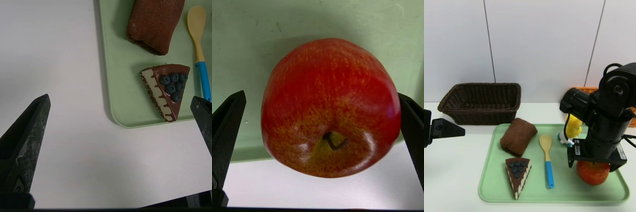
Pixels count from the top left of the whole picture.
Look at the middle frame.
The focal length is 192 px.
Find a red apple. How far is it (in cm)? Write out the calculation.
Location: (330, 108)
Endpoints: (261, 108), (400, 108)
Apparent span = 400 − 261 = 139 px
Real span ≈ 6.3 cm
Depth = focal length × real span ÷ apparent span = 192 × 6.3 ÷ 139 = 8.7 cm
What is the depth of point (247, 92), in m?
0.15
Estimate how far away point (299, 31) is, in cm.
12.7
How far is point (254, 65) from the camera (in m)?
0.14
